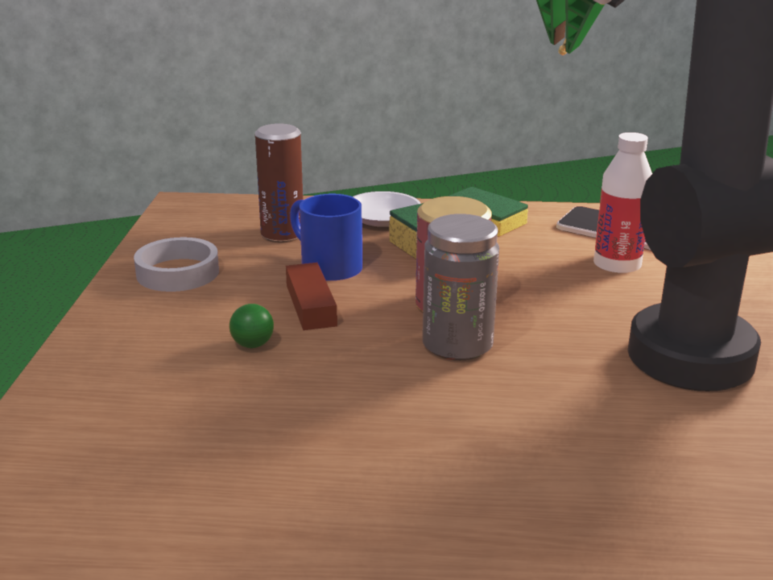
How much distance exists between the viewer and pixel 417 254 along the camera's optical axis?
3.172ft

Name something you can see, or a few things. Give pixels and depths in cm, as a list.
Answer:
- mug (330, 234): 102.7 cm

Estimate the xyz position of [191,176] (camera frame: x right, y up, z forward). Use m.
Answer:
(-0.718, 0.419, 3.494)

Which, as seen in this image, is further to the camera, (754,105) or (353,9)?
(353,9)

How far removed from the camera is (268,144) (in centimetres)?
108.6

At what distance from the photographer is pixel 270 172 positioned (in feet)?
3.613

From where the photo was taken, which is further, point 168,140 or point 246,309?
point 168,140

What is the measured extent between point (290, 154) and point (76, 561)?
1.858ft

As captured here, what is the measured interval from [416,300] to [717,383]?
0.308 m

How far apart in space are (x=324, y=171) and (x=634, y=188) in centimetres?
271.7

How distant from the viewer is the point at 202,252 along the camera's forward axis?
3.573 ft

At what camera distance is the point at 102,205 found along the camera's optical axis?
3.423 metres

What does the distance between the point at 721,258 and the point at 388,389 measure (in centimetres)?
31.1

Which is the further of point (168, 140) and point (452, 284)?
point (168, 140)

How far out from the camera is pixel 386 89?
362.0cm

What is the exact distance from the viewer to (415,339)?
3.073ft

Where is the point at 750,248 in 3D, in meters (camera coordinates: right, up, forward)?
(0.312, 0.036, 0.815)

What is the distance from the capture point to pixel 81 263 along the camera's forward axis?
3.112 meters
